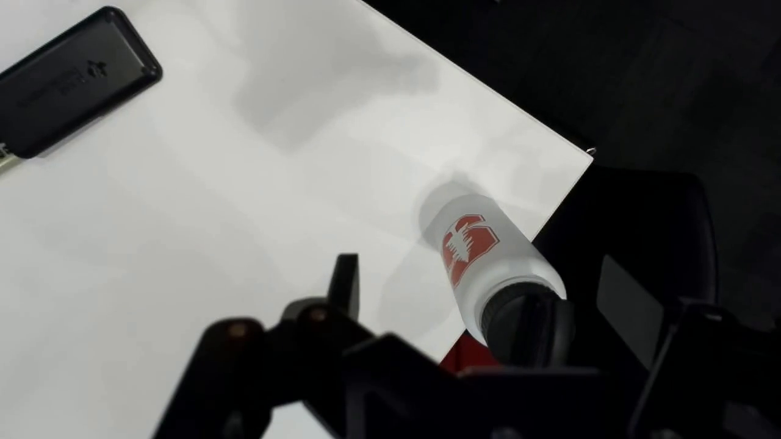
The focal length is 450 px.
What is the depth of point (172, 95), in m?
0.51
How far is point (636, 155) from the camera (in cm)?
128.8
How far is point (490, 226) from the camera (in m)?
0.44
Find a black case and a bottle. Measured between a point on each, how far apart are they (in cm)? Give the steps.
Black case: at (93, 67), depth ≈ 48.0 cm
Bottle: at (503, 278), depth ≈ 36.5 cm
Difference across the image ≈ 46.2 cm
Depth difference = 48.0 - 36.5 = 11.5 cm
Distance = √(difference across the image² + depth difference²) = √(46.2² + 11.5²) = 47.6 cm
